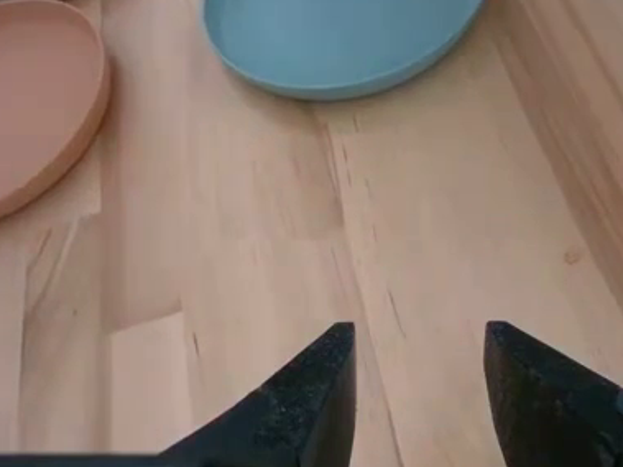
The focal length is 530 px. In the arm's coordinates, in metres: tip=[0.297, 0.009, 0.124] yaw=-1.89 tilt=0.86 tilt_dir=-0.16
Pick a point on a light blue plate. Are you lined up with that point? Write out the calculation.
Light blue plate: at (334, 22)
Where the gripper would land if it went straight down: (456, 436)
Offset right in the image: about -0.061 m
Offset up in the image: about 0.251 m
Image right, in the arm's axes = (cos(yaw), sin(yaw)) = (cos(-1.89), sin(-1.89)) = (-0.314, -0.949)
Image up, in the arm's axes = (-sin(yaw), cos(yaw)) = (0.949, -0.314)
Move = offset right * image right + offset up * image up = -0.061 * (-0.314, -0.949) + 0.251 * (0.949, -0.314) = (0.257, -0.021) m
New position = tip + move = (0.297, 0.009) + (0.257, -0.021) = (0.554, -0.012) m
Distance to move = sqrt(0.257^2 + (-0.021)^2) = 0.258 m
Lined up (within 0.02 m)? 0.258 >= 0.02, so no
